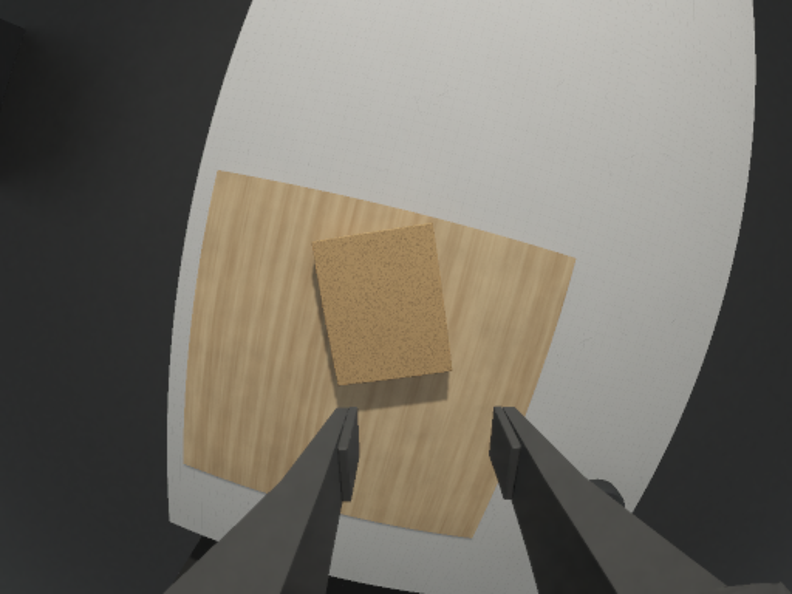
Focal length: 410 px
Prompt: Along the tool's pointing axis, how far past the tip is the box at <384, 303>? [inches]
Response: 8.8 inches.

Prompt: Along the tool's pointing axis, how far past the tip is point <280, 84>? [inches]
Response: 9.9 inches.

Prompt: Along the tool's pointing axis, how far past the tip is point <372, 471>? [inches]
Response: 9.6 inches.

